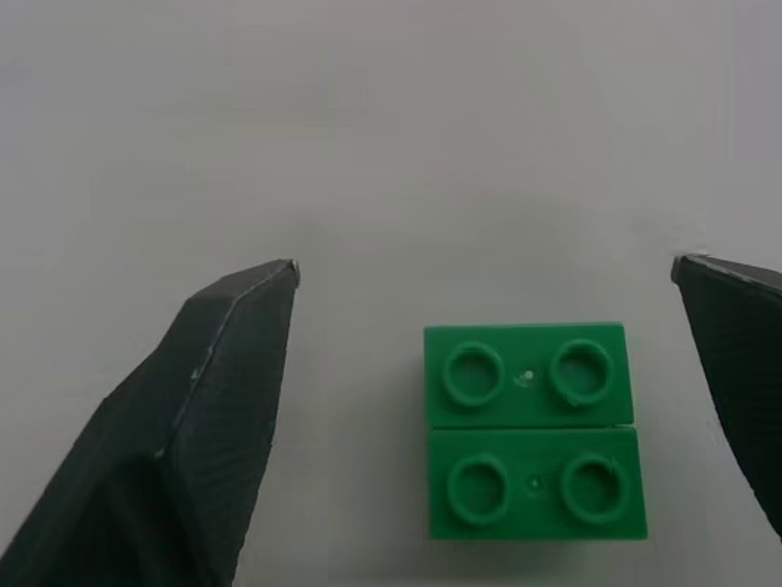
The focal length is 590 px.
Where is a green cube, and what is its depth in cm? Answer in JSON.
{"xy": [552, 484], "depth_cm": 9.0}
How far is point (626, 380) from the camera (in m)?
0.095
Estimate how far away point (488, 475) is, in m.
0.092
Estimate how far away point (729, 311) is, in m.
0.081
